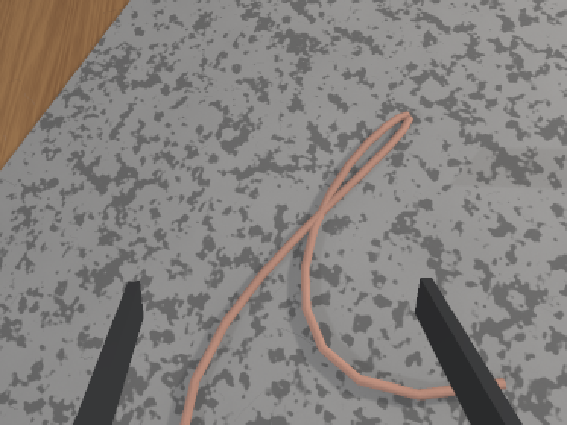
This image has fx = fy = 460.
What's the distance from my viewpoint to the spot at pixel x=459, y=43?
approximately 25.7 centimeters
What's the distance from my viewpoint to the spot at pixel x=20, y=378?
approximately 21.3 centimeters
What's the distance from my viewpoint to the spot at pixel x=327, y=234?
approximately 22.7 centimeters
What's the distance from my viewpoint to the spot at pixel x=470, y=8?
approximately 26.4 centimeters
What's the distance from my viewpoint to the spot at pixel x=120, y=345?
approximately 11.9 centimeters
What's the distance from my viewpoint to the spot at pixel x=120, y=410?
approximately 20.7 centimeters
